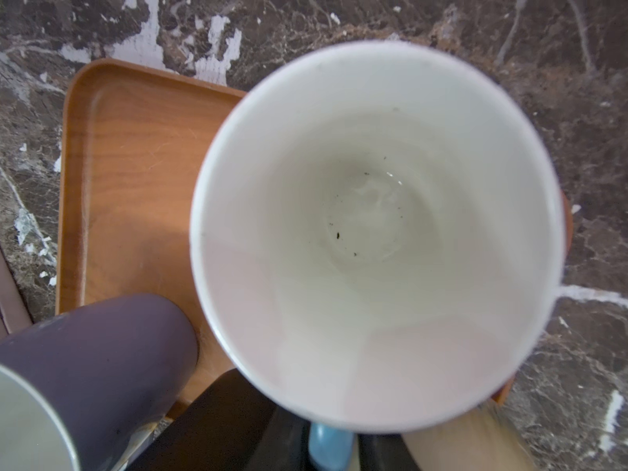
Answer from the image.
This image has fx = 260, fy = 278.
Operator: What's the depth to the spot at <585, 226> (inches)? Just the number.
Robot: 5.4
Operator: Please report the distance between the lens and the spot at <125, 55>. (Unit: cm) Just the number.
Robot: 18.2
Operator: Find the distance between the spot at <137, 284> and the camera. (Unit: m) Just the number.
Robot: 0.204
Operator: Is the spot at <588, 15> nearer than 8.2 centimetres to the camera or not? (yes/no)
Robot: no
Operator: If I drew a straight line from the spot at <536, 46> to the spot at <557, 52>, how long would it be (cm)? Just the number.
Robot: 1.1
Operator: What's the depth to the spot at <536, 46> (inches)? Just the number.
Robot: 5.1
